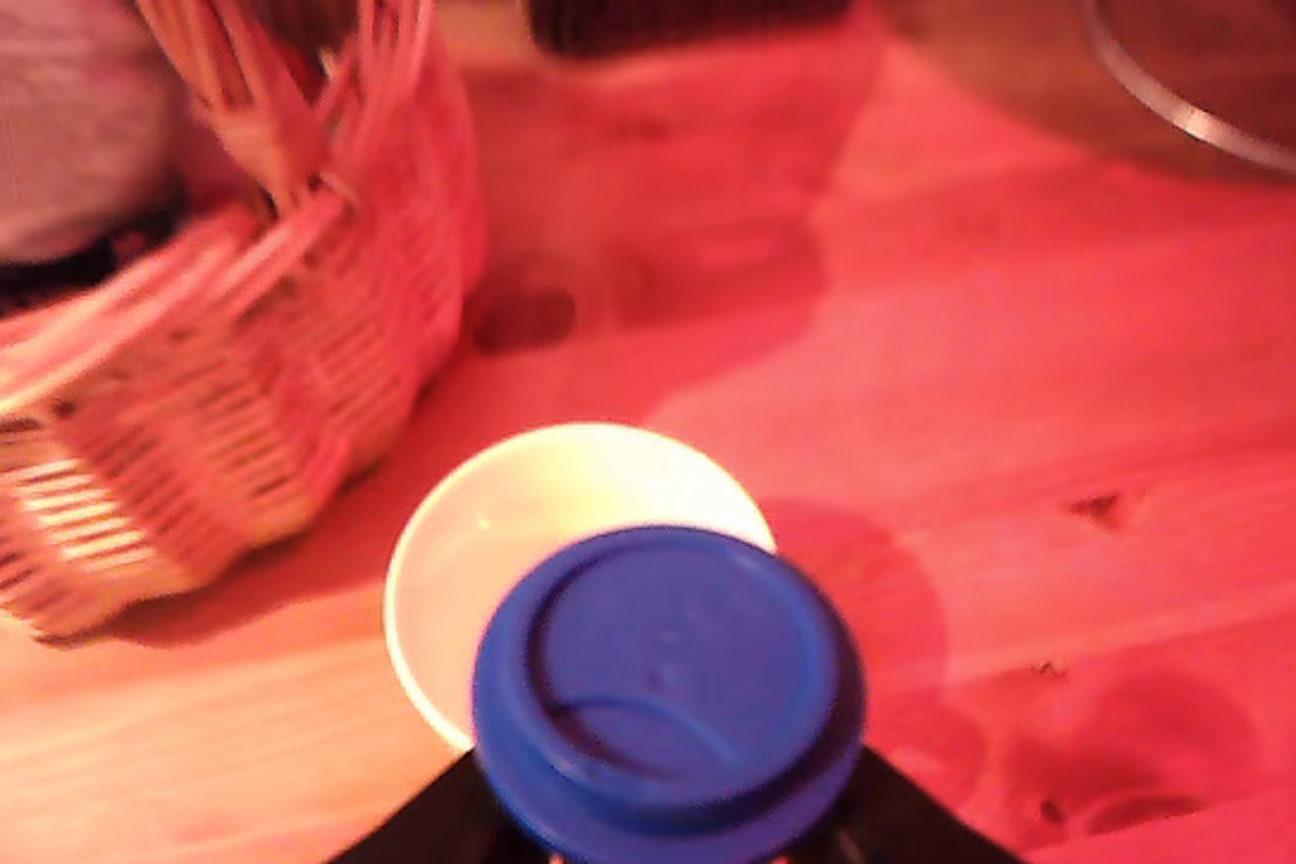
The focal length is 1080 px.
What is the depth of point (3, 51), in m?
0.175
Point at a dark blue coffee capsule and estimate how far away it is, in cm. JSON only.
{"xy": [671, 695], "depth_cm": 9.1}
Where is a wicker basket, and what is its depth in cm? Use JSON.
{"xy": [208, 383], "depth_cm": 23.3}
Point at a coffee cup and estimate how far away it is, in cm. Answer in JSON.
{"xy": [488, 557], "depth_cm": 25.5}
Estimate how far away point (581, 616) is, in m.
0.097
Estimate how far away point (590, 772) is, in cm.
8.5
